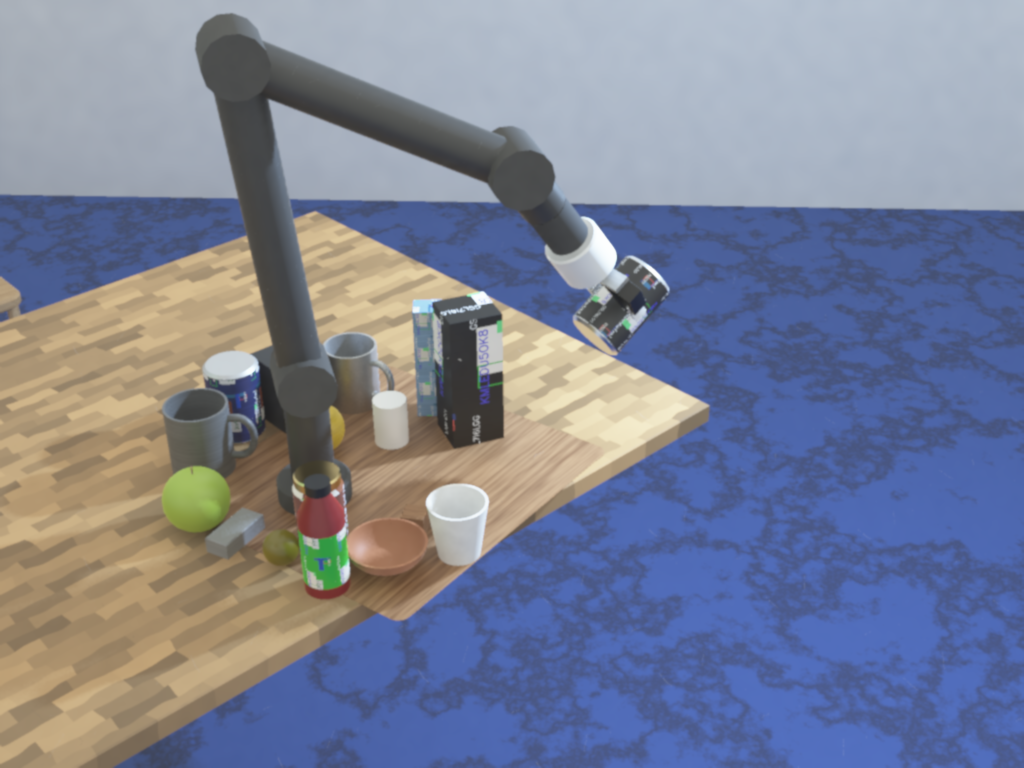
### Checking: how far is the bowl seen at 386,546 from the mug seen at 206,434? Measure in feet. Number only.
0.9

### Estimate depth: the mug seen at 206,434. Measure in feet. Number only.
5.8

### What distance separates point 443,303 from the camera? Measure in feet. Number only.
5.9

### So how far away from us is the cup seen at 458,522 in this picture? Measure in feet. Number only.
5.3

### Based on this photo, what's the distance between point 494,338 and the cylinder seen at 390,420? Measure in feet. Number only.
0.6

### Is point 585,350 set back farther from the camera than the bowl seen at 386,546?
yep

